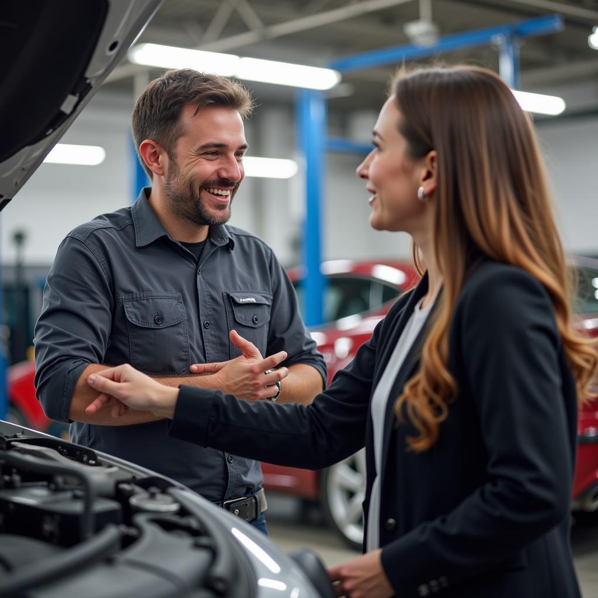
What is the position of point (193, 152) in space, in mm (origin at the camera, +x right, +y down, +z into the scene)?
(-281, -390, 2264)

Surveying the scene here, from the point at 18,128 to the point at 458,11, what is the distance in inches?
441

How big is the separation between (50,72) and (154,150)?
52 centimetres

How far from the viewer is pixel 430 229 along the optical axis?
1.56 meters

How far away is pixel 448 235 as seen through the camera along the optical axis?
1.44 metres

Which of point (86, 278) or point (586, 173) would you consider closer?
point (86, 278)

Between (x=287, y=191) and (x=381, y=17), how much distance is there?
16.6 ft

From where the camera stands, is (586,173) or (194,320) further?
(586,173)

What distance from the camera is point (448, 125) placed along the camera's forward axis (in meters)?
1.44

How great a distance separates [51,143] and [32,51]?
213 mm

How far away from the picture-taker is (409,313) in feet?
5.40

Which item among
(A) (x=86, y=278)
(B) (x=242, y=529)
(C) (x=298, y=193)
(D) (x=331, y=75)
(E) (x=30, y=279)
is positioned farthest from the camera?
(C) (x=298, y=193)

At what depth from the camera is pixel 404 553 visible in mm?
1361

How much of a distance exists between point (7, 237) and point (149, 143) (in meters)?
12.3

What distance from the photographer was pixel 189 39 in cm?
1228

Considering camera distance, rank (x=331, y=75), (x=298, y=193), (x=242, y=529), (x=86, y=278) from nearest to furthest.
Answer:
(x=242, y=529), (x=86, y=278), (x=331, y=75), (x=298, y=193)

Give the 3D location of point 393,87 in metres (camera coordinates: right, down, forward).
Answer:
(0.18, -0.39, 1.58)

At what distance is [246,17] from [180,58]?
3.93 meters

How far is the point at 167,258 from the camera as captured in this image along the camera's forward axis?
2.25 meters

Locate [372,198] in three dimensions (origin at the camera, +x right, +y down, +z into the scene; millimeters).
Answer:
(141, -192, 1630)

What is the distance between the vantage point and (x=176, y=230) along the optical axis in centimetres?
229

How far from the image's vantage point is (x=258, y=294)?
236cm
